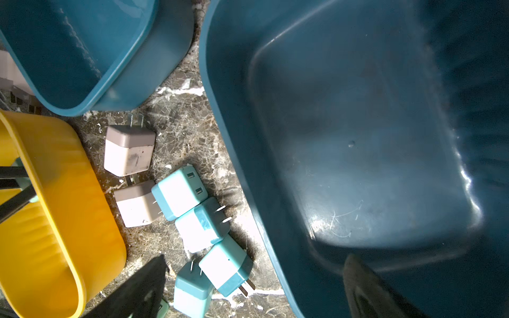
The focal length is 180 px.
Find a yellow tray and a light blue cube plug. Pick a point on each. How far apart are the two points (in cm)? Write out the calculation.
Yellow tray: pixel (62, 247), depth ≈ 18.4 cm
Light blue cube plug: pixel (179, 192), depth ≈ 18.5 cm
Difference across the image ≈ 13.2 cm
Depth difference = 18.5 − 18.4 = 0.1 cm
Straight-line distance = √(difference across the image² + depth difference²) = √(13.2² + 0.1²) = 13.2 cm
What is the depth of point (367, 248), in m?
0.165
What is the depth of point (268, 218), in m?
0.129
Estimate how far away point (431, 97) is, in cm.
13.6
